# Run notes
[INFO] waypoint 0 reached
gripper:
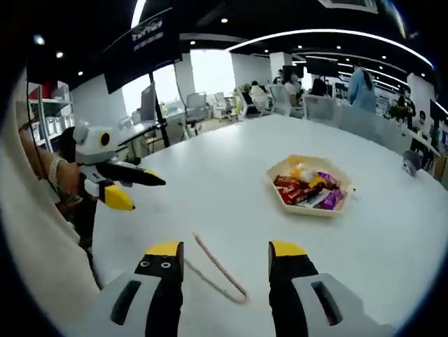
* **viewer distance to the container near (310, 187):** 0.27 meters
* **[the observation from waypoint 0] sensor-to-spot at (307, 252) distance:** 0.19 meters
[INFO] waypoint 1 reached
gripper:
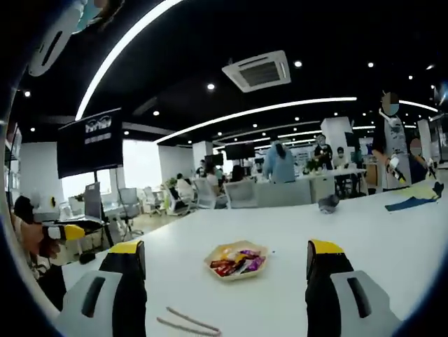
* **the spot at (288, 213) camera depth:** 0.83 meters
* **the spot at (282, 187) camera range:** 1.13 meters
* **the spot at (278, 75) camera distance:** 1.91 meters
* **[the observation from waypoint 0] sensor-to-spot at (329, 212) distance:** 0.22 meters
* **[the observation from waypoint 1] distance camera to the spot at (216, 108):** 3.82 meters
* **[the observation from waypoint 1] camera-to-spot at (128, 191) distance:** 2.55 meters
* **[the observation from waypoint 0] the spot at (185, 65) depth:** 3.78 meters
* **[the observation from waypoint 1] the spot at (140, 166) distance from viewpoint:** 4.77 meters
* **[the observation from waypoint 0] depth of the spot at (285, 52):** 4.23 meters
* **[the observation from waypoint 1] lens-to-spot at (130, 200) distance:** 2.48 meters
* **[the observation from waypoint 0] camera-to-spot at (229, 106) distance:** 4.22 meters
